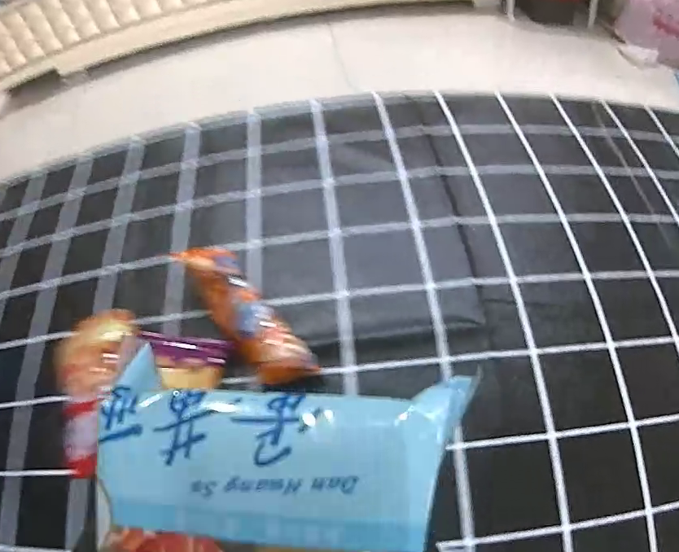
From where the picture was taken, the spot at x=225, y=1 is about 53in away.
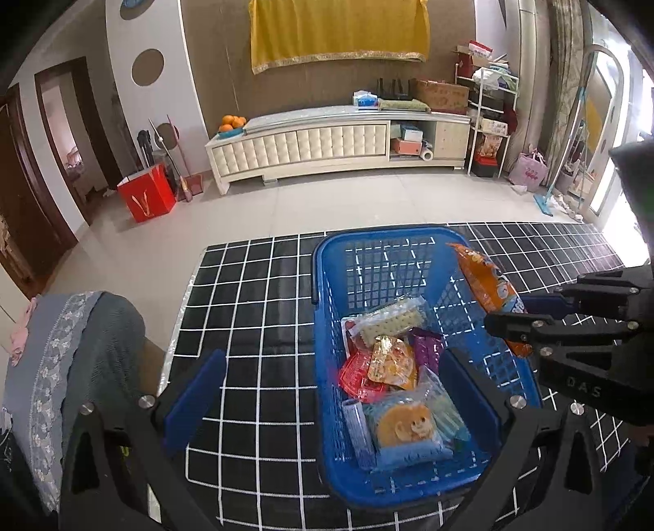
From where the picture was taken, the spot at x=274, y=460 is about 9in away.
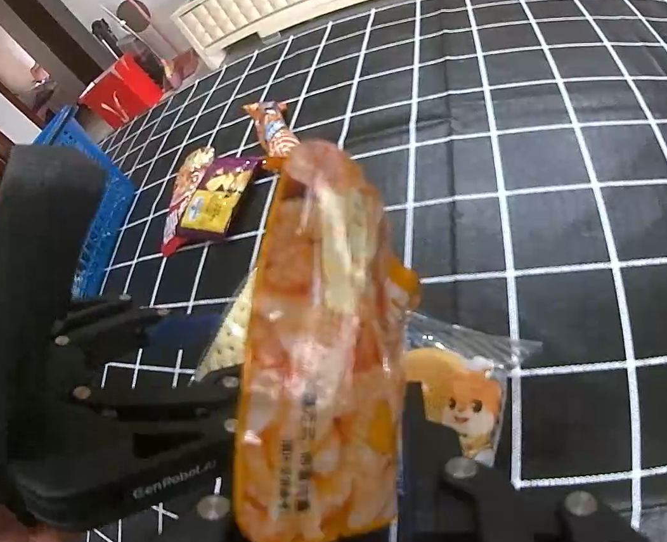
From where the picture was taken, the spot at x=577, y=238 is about 6in away.
